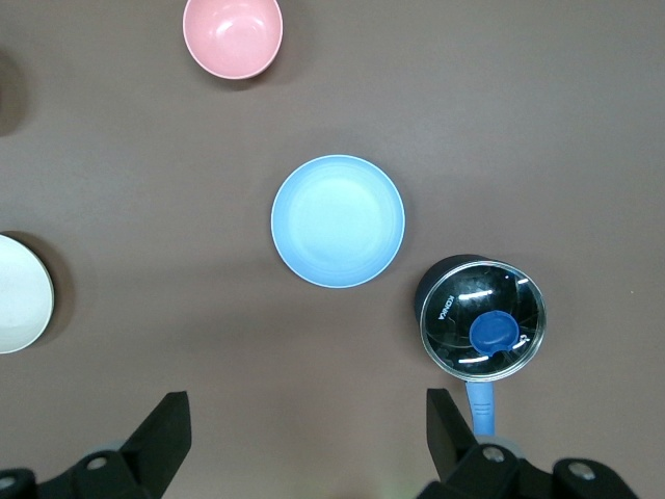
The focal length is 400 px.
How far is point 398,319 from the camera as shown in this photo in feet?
2.130

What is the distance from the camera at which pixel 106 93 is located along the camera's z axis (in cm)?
61.2

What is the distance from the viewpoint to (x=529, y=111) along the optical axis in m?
0.590

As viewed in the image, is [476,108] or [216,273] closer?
[476,108]

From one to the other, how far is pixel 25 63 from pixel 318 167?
1.566 feet

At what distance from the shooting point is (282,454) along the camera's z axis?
692mm

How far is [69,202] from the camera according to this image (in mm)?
640

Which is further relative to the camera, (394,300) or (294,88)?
(394,300)

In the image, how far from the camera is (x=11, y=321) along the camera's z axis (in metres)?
0.638

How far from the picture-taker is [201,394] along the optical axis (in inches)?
26.82

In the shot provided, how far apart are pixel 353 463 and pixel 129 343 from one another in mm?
433

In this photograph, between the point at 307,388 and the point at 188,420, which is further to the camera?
the point at 307,388

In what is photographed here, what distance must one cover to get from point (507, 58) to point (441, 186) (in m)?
0.205

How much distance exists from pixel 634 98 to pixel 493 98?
0.666 ft

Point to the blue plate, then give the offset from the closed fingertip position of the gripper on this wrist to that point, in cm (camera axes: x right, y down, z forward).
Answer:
(339,220), offset (1.7, -10.6, 46.1)

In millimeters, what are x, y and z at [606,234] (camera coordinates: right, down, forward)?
(416, -26, 612)

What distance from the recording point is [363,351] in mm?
659

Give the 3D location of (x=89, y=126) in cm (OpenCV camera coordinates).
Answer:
(-38.2, -19.4, 62.0)
